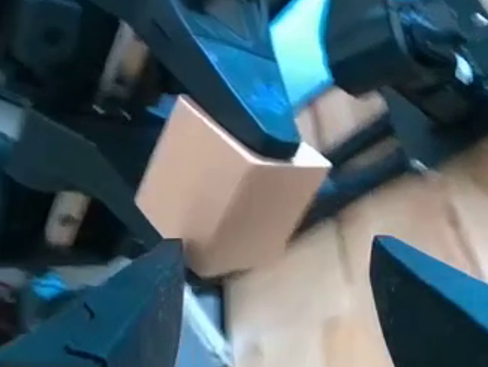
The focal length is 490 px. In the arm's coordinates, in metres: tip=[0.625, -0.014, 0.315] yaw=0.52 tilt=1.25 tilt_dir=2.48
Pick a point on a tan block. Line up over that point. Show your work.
Tan block: at (228, 210)
Spot straight below the gripper: (282, 255)
Offset right in the picture ≈ 0.000 m
Offset up in the picture ≈ 0.004 m
Picture right, in the arm's axes = (cos(yaw), sin(yaw)) = (cos(0.52), sin(0.52)) = (0.868, 0.497)
Picture up, in the arm's axes = (-sin(yaw), cos(yaw)) = (-0.497, 0.868)
Move = offset right × picture right + offset up × picture up = 0.000 × (0.868, 0.497) + 0.004 × (-0.497, 0.868) = (-0.002, 0.003) m
Target = tip + move = (0.625, -0.014) + (-0.002, 0.003) = (0.623, -0.011) m
Distance to move = √((-0.002)² + 0.003²) = 0.004 m
Already lined up (within 0.02 m)? 0.004 < 0.02, so yes
